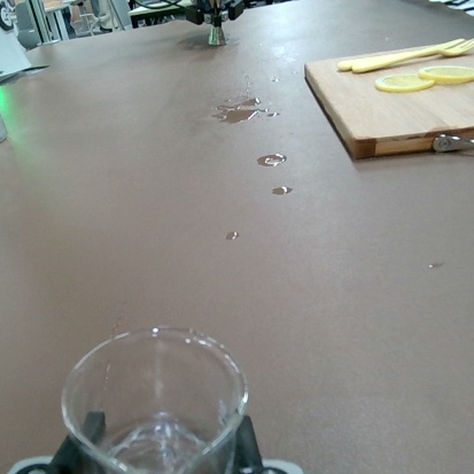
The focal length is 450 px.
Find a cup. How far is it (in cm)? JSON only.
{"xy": [155, 435], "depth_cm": 16.9}
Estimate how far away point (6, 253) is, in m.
0.323
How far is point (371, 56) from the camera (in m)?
0.579
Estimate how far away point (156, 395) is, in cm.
18.1
